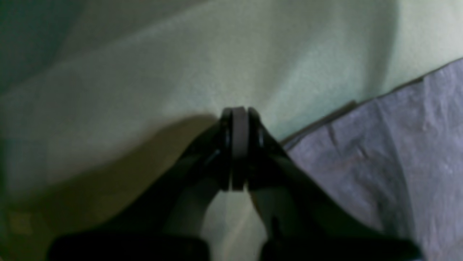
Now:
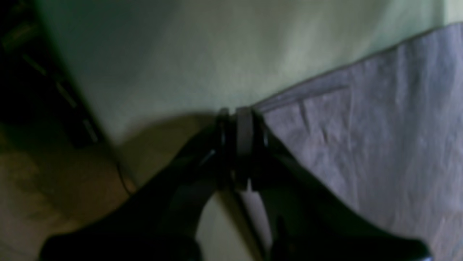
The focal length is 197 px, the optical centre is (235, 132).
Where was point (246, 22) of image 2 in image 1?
[94, 139]
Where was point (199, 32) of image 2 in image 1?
[35, 161]
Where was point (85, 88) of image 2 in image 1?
moved
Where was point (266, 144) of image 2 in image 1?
on the gripper
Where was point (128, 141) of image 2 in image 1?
moved
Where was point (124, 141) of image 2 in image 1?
moved
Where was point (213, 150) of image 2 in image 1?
on the gripper
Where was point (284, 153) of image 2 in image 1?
on the gripper
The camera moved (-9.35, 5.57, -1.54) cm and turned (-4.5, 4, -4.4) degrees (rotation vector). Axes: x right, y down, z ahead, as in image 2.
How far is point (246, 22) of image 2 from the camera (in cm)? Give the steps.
Same point in image 1: (94, 139)
Lens distortion: small
Corrected for the turn = (94, 139) rotated by (4.5, -4, 4.4) degrees = (72, 111)
Parallax in x = 72 - 246 = -174 px
Pixels from centre = 72 - 235 = -163 px
Depth = (focal length * move right - pixels from centre * move ahead) / parallax = (197 * (-9.35) - (-163) * (-1.54)) / (-174) = (-1841.95 - 251.02) / (-174) = -2092.97 / (-174) = 12.0 cm
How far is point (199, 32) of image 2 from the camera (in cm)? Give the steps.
Same point in image 1: (35, 161)
Lens distortion: small
Corrected for the turn = (35, 161) rotated by (4.5, -4, 4.4) degrees = (5, 130)
Parallax in x = 5 - 199 = -194 px
Pixels from centre = 5 - 235 = -230 px
Depth = (focal length * move right - pixels from centre * move ahead) / parallax = (197 * (-9.35) - (-230) * (-1.54)) / (-194) = (-1841.95 - 354.2) / (-194) = -2196.15 / (-194) = 11.3 cm
